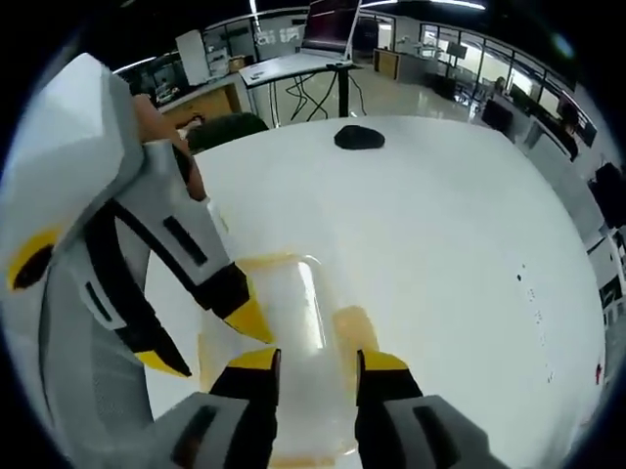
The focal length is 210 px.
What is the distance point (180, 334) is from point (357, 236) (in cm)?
26.6

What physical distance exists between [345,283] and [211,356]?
0.18 m

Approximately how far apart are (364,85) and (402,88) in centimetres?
76.3

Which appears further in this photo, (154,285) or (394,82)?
(394,82)

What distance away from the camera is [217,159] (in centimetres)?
39.1

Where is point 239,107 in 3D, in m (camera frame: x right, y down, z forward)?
(-0.649, -1.237, 1.386)

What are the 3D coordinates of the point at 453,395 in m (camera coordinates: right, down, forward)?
(0.159, 0.166, 0.150)

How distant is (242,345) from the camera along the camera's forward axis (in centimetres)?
20.2

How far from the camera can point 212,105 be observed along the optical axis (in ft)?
3.71

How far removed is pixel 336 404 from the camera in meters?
0.17

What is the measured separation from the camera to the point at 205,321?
217 mm

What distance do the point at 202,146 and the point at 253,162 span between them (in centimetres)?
45.0

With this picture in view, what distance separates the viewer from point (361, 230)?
0.876ft

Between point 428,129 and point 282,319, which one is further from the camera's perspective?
point 428,129

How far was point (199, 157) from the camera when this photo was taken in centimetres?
41.0

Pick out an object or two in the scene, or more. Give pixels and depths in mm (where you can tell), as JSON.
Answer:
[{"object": "monitor", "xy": [328, 22]}, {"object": "bench", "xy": [460, 215], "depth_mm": 270}]

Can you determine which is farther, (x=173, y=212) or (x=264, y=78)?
(x=264, y=78)

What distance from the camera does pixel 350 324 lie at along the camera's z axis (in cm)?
20.8
